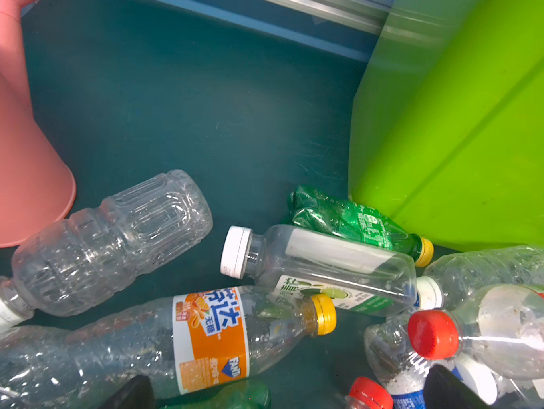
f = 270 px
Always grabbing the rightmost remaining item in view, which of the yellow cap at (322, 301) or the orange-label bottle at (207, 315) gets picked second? The orange-label bottle
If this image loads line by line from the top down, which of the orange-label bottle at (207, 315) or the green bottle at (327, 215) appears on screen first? The green bottle
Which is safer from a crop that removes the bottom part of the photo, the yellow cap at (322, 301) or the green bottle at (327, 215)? The green bottle
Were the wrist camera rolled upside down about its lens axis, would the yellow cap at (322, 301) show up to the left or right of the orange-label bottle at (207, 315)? Left
